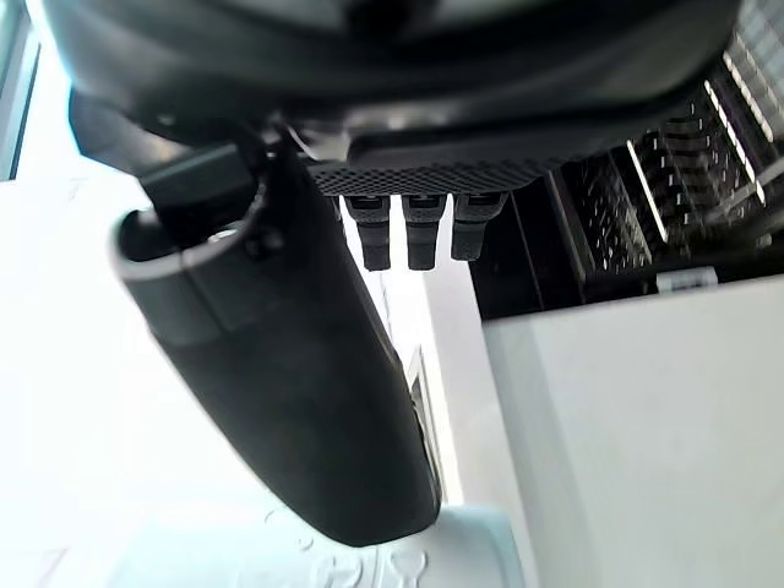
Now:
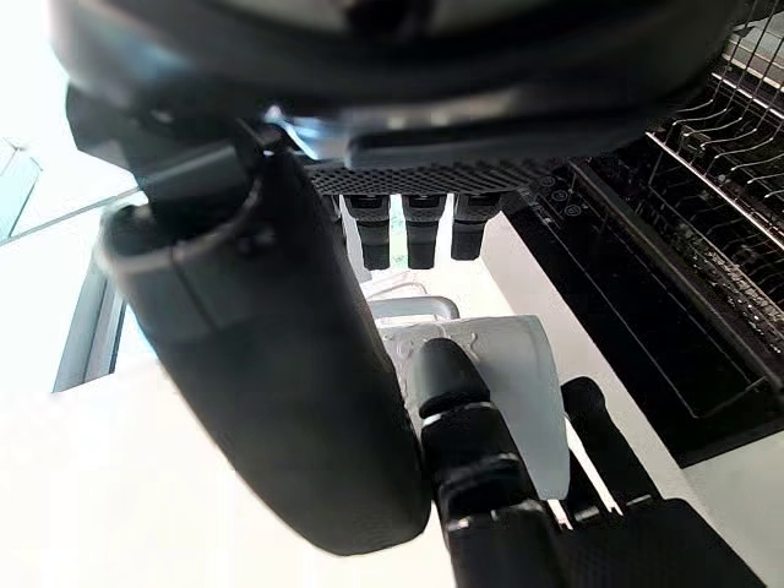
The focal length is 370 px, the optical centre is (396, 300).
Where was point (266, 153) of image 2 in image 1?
on the gripper
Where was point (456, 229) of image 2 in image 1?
on the gripper
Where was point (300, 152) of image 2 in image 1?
on the gripper
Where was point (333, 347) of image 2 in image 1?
on the gripper
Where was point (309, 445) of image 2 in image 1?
on the gripper
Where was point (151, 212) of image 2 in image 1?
on the gripper
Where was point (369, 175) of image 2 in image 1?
on the gripper
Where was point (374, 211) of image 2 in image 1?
on the gripper
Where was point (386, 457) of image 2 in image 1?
on the gripper
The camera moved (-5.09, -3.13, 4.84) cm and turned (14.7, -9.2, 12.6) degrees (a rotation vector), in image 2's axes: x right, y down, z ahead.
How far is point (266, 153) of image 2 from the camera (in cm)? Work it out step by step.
Match in image 1: it moves with the camera, so can't triangulate
Depth ≈ 4.8 cm
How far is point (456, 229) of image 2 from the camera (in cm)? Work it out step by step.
Match in image 1: it moves with the camera, so can't triangulate
Depth ≈ 15.5 cm
